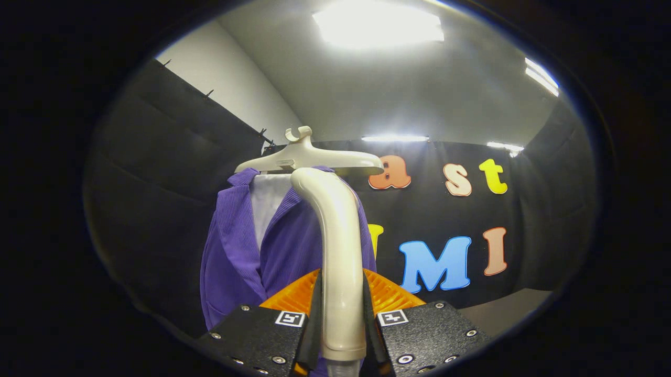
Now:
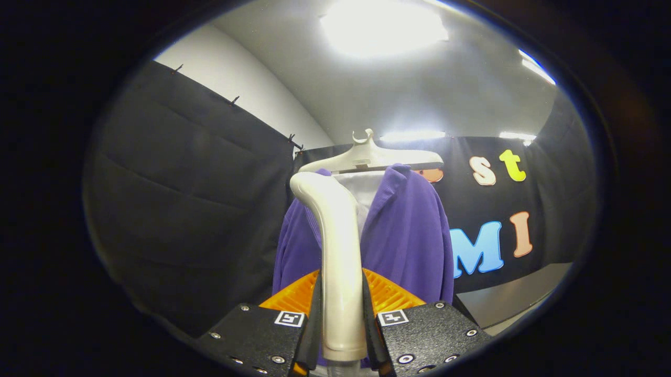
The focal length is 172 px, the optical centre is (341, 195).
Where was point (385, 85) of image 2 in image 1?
[371, 85]
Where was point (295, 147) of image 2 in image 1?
[266, 142]
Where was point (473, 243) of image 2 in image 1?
[436, 258]
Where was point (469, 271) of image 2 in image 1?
[430, 288]
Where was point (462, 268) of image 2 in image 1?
[422, 284]
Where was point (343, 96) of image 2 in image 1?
[327, 93]
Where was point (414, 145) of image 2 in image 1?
[386, 148]
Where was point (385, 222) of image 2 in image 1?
[284, 234]
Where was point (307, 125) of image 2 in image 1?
[288, 120]
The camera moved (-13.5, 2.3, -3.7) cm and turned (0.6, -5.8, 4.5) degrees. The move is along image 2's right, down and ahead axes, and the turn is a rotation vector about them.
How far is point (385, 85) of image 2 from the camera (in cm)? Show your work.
In image 1: (371, 85)
Lens distortion: too large to triangulate
Depth ≈ 174.7 cm
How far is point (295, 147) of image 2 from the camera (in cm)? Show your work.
In image 1: (266, 142)
Lens distortion: too large to triangulate
Depth ≈ 141.4 cm
